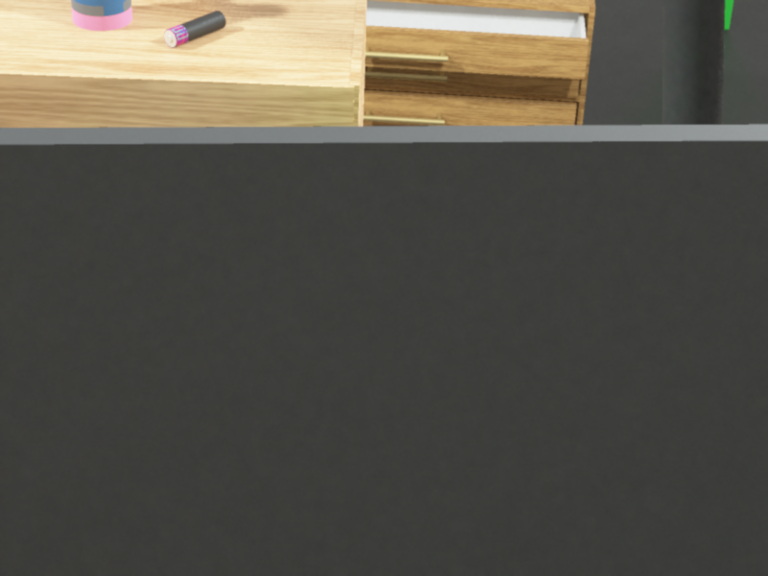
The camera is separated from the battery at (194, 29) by 5.0 feet.
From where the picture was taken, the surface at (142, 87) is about 4.8 feet away.
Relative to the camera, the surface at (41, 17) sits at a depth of 5.2 feet.
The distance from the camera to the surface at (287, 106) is 4.9 feet.
